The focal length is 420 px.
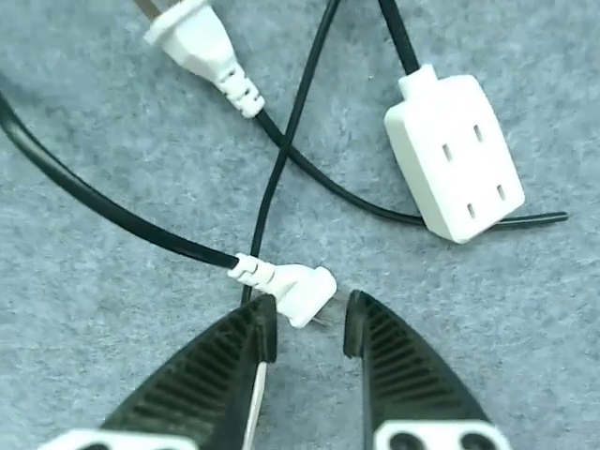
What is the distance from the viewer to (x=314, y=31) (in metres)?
0.142

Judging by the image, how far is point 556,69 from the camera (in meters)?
0.153

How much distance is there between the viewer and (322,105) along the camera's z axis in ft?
0.491

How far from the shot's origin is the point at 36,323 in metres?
0.174

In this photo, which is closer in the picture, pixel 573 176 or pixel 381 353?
pixel 381 353

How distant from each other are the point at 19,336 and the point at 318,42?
0.547 ft

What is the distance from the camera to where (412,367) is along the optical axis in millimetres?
96

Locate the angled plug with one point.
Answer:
(296, 291)

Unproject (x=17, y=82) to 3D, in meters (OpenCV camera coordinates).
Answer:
(-0.099, -0.049, 0.143)

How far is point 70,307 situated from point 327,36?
145mm

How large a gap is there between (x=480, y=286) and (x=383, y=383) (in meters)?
0.104

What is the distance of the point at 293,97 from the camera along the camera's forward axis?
0.148 metres

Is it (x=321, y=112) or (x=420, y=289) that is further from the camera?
(x=420, y=289)

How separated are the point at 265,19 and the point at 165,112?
0.047 metres

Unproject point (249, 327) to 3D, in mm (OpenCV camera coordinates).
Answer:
(-16, 27, 112)

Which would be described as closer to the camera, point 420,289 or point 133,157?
point 133,157

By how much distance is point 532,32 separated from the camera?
0.487 feet

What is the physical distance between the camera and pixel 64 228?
0.160 meters
